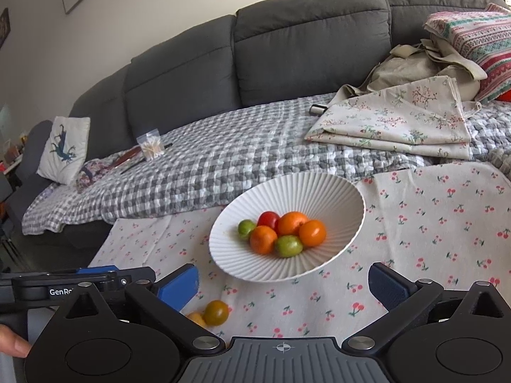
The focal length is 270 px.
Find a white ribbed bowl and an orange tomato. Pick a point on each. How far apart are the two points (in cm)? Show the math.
White ribbed bowl: at (326, 197), depth ~ 38.6 cm
Orange tomato: at (312, 232), depth ~ 31.5 cm
Gap across the image ~ 5.1 cm
Depth gap = 38.6 - 31.5 = 7.1 cm
Total distance = sqrt(gap across the image**2 + depth gap**2) = sqrt(5.1**2 + 7.1**2) = 8.7 cm
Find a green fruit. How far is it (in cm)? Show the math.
Position in the image: (288, 245)
Opposite edges: (275, 247), (302, 244)
Apparent size = sqrt((302 - 275)**2 + (247 - 244)**2) = 27 px
True size ~ 3.3 cm
Depth = focal length * true size / apparent size = 270 * 3.3 / 27 = 33.0 cm
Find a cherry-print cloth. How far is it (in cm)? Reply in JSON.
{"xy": [454, 225], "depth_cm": 28.6}
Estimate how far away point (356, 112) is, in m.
0.54
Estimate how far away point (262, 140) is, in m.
0.56
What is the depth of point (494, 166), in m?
0.32
